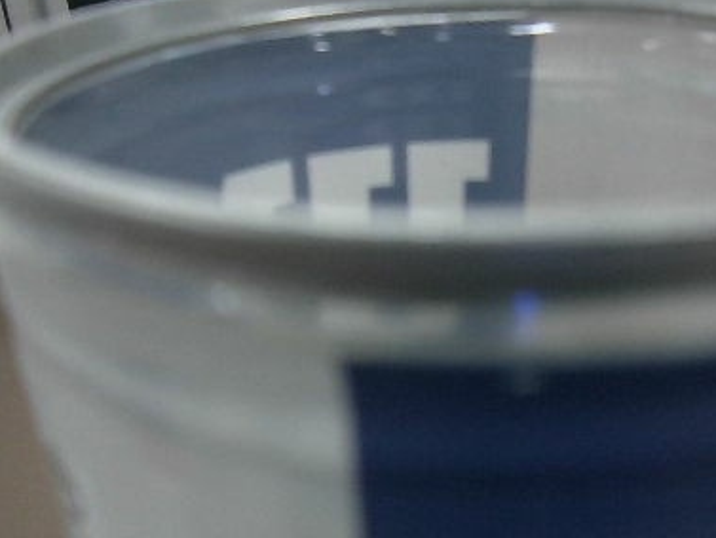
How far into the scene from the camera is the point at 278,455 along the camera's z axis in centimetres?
8.7

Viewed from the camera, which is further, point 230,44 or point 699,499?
point 230,44

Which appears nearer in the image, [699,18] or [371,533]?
[371,533]

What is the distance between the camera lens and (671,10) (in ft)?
0.707

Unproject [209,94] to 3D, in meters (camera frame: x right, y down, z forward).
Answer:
(-0.029, -0.035, 0.180)

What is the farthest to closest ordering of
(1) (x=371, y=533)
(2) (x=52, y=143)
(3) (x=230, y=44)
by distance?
(3) (x=230, y=44), (2) (x=52, y=143), (1) (x=371, y=533)

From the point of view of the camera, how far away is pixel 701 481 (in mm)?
92

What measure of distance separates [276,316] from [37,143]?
0.081 meters

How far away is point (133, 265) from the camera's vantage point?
3.93 inches

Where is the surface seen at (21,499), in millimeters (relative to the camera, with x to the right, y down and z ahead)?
(-129, 89, 340)

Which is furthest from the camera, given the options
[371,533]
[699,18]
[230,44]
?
[699,18]

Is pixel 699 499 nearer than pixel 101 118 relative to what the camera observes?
Yes

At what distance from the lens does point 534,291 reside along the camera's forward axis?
91 millimetres

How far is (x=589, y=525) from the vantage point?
8.5 cm

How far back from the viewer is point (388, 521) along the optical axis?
0.271ft

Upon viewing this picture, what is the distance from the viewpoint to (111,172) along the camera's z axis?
15.8 cm

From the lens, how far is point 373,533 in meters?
0.083

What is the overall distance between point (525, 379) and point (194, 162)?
0.105 metres

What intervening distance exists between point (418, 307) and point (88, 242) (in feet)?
0.134

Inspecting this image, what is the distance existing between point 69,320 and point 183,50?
0.302 ft

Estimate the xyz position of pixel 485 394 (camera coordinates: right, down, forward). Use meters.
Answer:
(0.012, 0.012, 0.084)

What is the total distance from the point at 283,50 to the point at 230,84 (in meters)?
0.016
